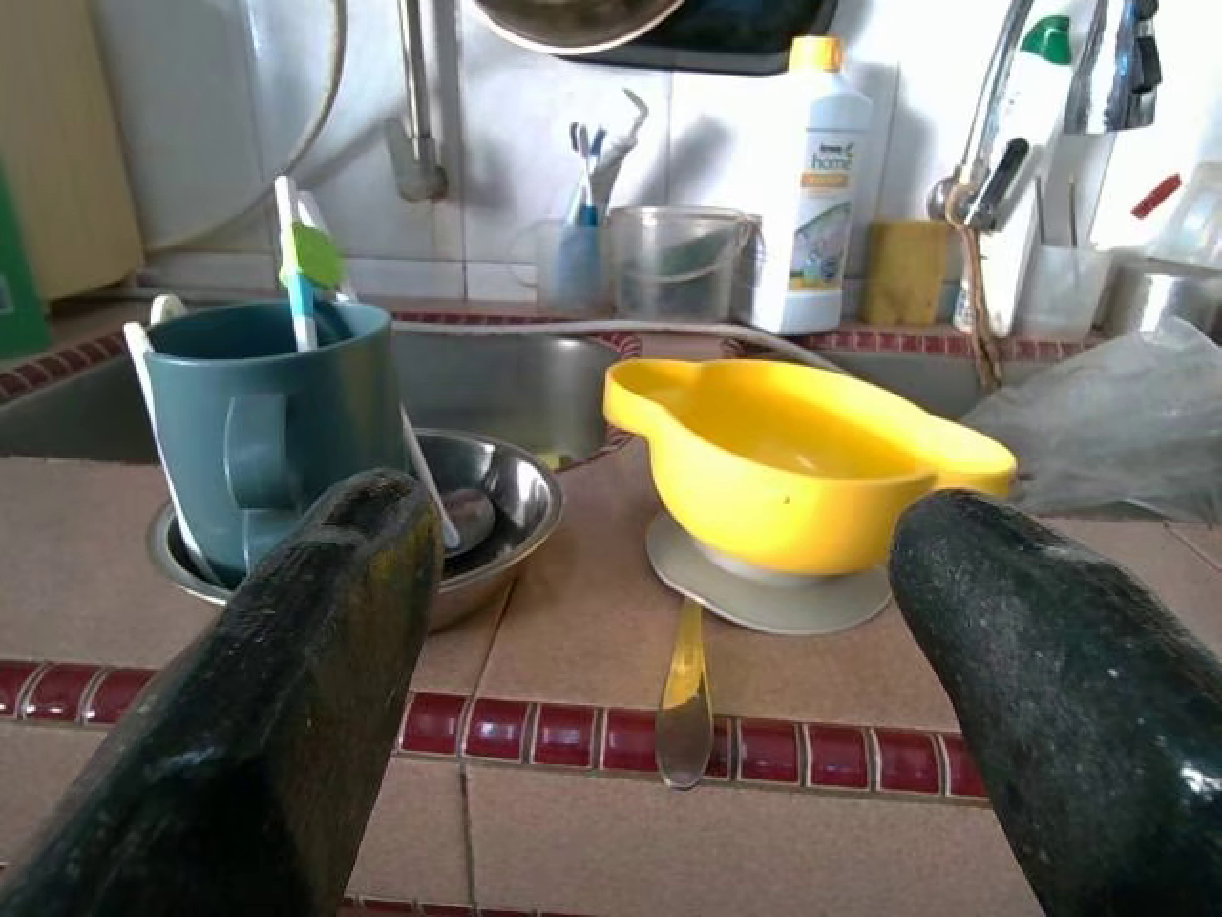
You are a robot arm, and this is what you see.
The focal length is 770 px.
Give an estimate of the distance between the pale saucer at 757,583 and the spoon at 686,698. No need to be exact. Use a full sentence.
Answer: The distance of the pale saucer at 757,583 from the spoon at 686,698 is about 6 centimeters.
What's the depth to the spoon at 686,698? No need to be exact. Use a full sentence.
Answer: The spoon at 686,698 is at a depth of 23 centimeters.
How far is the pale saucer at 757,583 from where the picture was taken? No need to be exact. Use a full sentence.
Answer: Along the camera's viewing axis, the pale saucer at 757,583 is 27 centimeters out.
